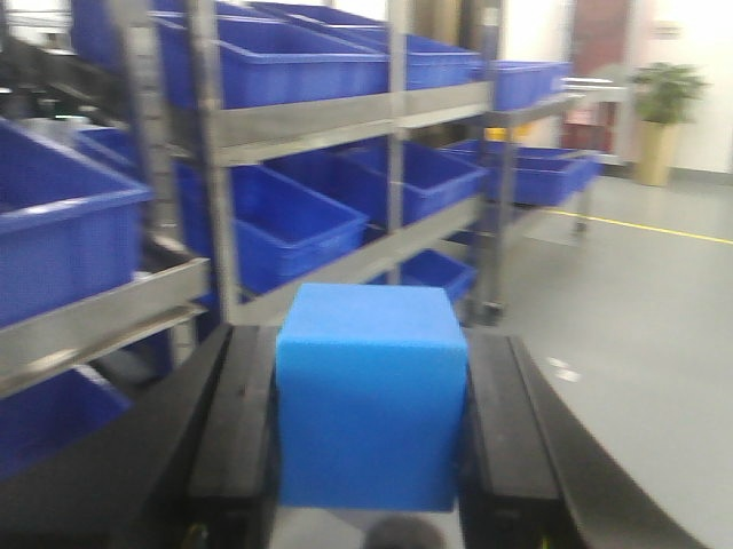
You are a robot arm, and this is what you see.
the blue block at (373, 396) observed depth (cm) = 9.9
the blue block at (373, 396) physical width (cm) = 3.3
